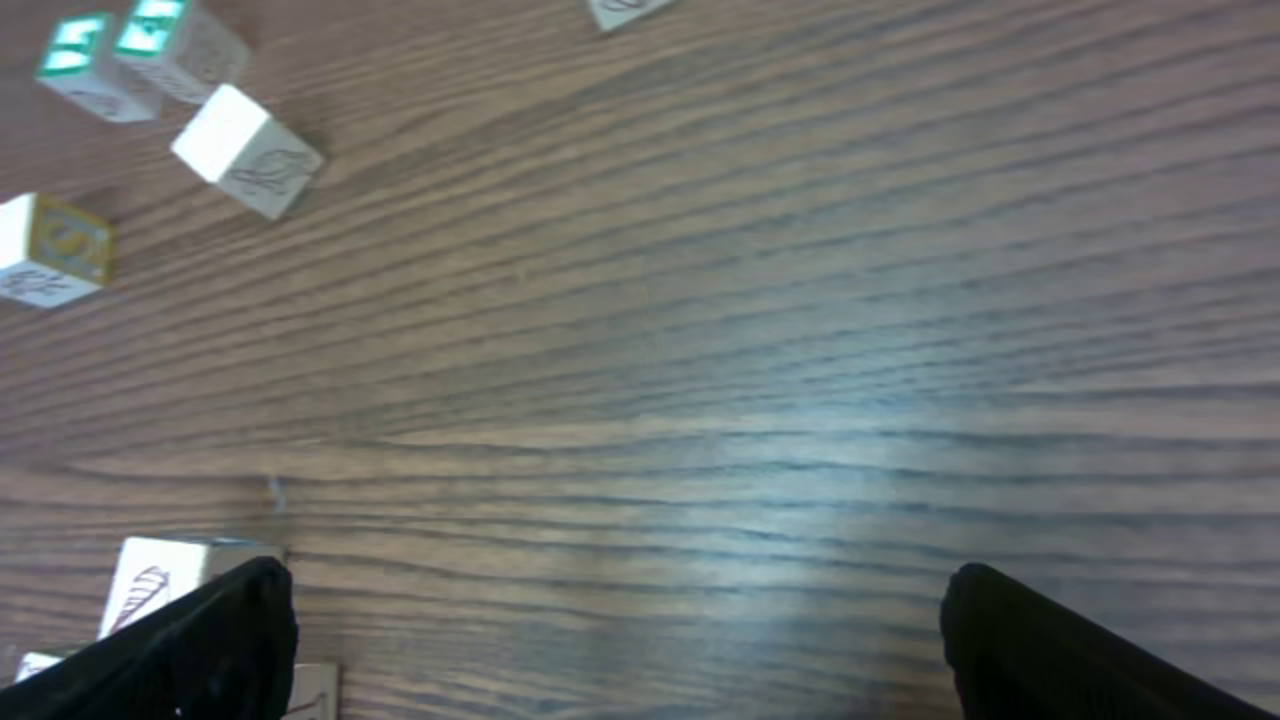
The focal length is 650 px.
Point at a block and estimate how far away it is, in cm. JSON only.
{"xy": [243, 151], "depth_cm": 21.9}
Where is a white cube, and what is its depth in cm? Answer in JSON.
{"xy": [167, 569], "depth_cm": 17.8}
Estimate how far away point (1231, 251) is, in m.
0.151
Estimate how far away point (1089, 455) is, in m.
0.148
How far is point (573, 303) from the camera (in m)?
0.198
